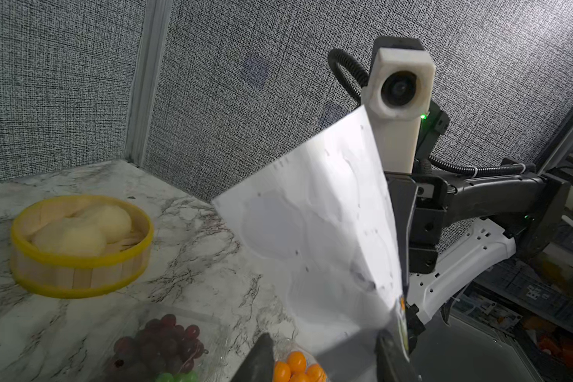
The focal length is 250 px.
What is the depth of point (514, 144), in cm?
63.0
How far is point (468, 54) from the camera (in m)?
0.582
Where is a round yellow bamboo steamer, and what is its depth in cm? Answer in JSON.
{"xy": [80, 243], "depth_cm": 34.6}
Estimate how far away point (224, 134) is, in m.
0.703
